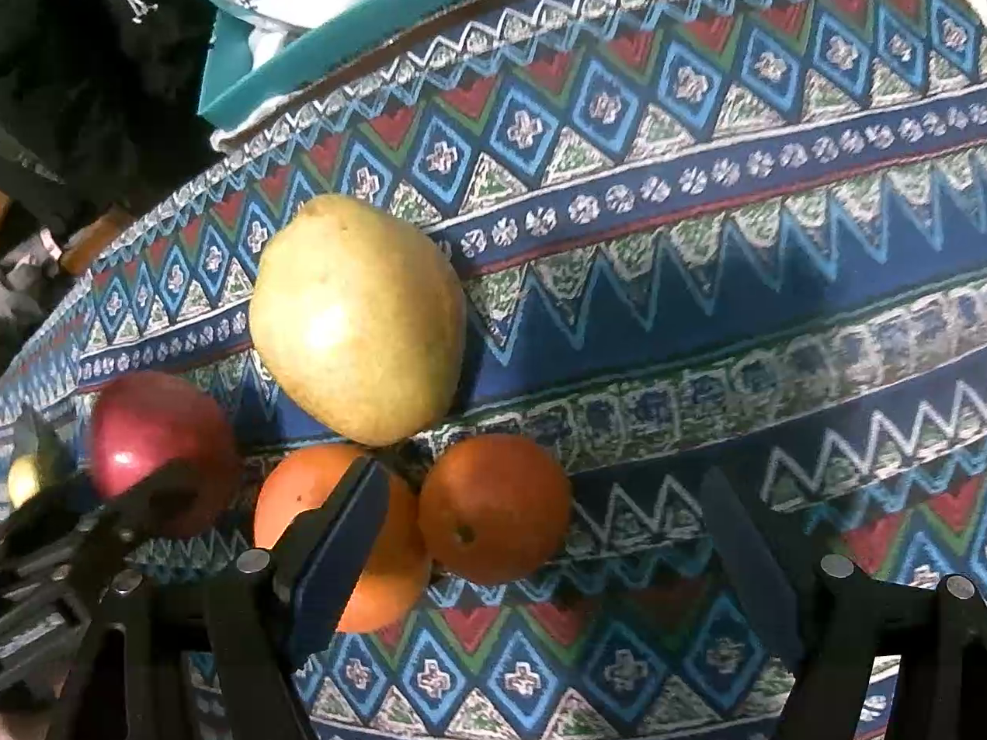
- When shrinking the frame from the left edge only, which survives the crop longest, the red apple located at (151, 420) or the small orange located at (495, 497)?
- The small orange.
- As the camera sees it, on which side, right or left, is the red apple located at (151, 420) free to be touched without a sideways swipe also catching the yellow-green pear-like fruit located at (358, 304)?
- Left.
